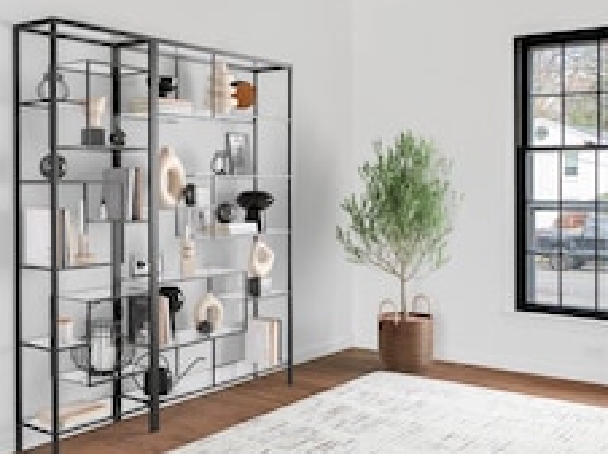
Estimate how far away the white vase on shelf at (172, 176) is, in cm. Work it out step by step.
Edge pixels: (172, 148), (172, 207)
True size ~ 30.9 cm
Apparent size = 207 - 148 = 59 px
Focal length ~ 840 px
Depth = focal length * true size / apparent size = 840 * 30.9 / 59 = 439.9 cm
